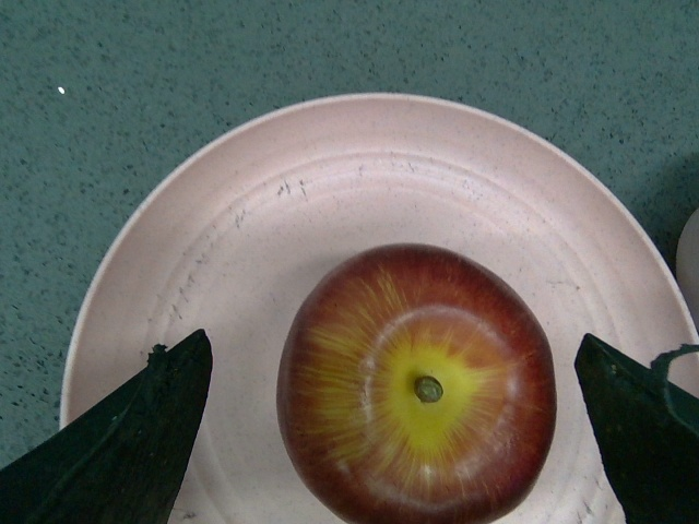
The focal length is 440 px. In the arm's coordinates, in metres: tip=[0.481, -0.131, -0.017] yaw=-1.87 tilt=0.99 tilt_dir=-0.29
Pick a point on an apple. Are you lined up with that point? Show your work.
Apple: pixel (416, 386)
Going straight down, the gripper lands at: (392, 348)
Error right in the image ≈ 0.006 m
Error up in the image ≈ -0.009 m
Image right, in the arm's axes = (cos(yaw), sin(yaw)) = (cos(-1.87), sin(-1.87)) = (-0.295, -0.956)
Image up, in the arm's axes = (-sin(yaw), cos(yaw)) = (0.956, -0.295)
Move = error right × image right + error up × image up = 0.006 × (-0.295, -0.956) + (-0.009) × (0.956, -0.295) = (-0.010, -0.003) m
New position = tip + move = (0.481, -0.131) + (-0.010, -0.003) = (0.471, -0.134) m
Length of the move = √((-0.010)² + (-0.003)²) = 0.010 m
Lined up (within 0.02 m)? 0.010 < 0.02, so yes
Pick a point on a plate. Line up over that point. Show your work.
Plate: pixel (321, 180)
Going straight down, the gripper lands at: (392, 348)
Error right in the image ≈ -0.022 m
Error up in the image ≈ 0.089 m
Image right, in the arm's axes = (cos(yaw), sin(yaw)) = (cos(-1.87), sin(-1.87)) = (-0.295, -0.956)
Image up, in the arm's axes = (-sin(yaw), cos(yaw)) = (0.956, -0.295)
Move = error right × image right + error up × image up = -0.022 × (-0.295, -0.956) + 0.089 × (0.956, -0.295) = (0.092, -0.005) m
New position = tip + move = (0.481, -0.131) + (0.092, -0.005) = (0.573, -0.136) m
Length of the move = √(0.092² + (-0.005)²) = 0.092 m
Lined up before the move (within 0.02 m)? 0.092 ≥ 0.02, so no
